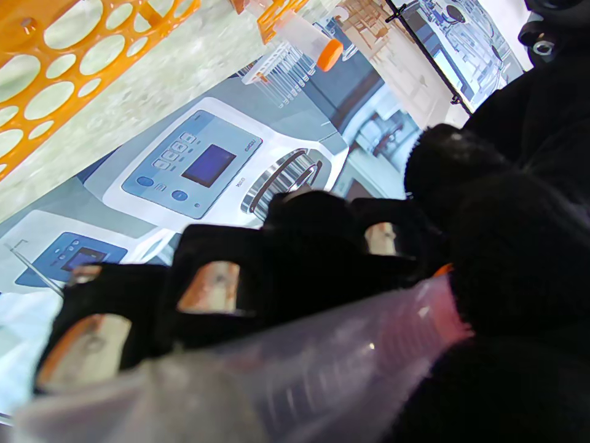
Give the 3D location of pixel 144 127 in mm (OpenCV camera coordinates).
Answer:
(-234, -146, 512)

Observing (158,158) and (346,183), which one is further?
(346,183)

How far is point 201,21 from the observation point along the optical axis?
36.5 cm

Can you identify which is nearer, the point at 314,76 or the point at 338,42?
the point at 338,42

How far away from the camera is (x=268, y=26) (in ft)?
1.224

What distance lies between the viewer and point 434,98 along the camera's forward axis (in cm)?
262.3

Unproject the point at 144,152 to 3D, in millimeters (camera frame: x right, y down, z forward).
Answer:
(-310, -142, 677)

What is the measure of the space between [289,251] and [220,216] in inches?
26.30

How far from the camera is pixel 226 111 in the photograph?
2.829 ft

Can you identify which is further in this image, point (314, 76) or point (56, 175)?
point (314, 76)

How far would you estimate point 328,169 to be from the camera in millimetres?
1020

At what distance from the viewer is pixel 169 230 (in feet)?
2.123

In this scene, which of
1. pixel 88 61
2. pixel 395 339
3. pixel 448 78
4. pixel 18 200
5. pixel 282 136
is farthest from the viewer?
pixel 448 78

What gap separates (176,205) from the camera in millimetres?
675

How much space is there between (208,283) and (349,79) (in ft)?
4.151

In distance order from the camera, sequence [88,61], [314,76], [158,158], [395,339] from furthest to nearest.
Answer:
[314,76]
[158,158]
[88,61]
[395,339]

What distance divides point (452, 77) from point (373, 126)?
24.00 inches

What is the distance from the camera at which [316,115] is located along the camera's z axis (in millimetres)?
1099

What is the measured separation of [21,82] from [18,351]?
48.5cm

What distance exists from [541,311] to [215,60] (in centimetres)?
55.5

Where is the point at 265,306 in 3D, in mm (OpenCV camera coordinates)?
(-6, 18, 71)

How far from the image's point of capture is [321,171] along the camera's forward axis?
996mm

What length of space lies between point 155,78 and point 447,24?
6.406ft
